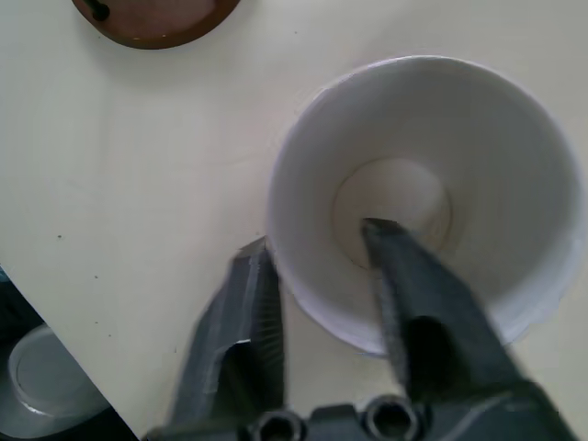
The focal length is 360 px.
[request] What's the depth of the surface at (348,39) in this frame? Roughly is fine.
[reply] 0.17 m.
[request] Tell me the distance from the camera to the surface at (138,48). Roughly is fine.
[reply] 0.18 m.
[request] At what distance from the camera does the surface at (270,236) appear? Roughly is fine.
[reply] 0.08 m.
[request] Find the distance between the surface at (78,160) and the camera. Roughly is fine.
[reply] 0.17 m.
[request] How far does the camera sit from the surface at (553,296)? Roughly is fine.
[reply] 0.08 m.
